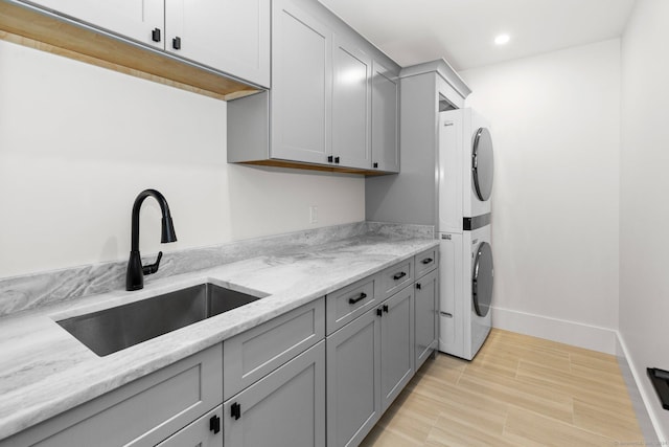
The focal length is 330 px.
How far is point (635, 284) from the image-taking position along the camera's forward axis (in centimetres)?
209

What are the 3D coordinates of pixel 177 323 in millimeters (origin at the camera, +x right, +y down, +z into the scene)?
(-642, 410, 1354)

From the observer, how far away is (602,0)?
206 cm

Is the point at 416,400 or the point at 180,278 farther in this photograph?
the point at 416,400

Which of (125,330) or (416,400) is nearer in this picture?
(125,330)

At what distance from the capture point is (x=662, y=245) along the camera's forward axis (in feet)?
5.08

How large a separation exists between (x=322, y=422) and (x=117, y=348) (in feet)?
2.64

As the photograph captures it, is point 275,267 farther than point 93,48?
Yes

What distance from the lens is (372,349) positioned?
5.41ft

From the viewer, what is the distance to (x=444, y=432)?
5.87 feet

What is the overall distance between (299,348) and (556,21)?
8.96 feet

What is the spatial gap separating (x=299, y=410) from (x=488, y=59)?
3.11 m

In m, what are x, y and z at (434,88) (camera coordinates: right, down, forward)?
(0.75, -1.01, 2.48)

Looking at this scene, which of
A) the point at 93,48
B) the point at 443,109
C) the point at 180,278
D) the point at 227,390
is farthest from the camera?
the point at 443,109

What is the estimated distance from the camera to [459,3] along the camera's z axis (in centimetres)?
207

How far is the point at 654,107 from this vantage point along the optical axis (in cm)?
168

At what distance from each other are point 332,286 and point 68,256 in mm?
972

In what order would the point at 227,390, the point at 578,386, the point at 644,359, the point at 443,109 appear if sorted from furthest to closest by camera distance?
the point at 443,109
the point at 578,386
the point at 644,359
the point at 227,390

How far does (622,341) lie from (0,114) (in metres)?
3.68

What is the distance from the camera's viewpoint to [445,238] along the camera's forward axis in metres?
2.53

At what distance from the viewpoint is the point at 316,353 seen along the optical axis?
1.27m

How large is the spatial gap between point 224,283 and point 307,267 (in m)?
0.41

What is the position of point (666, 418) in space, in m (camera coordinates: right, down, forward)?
(1.48, 0.87, 1.48)
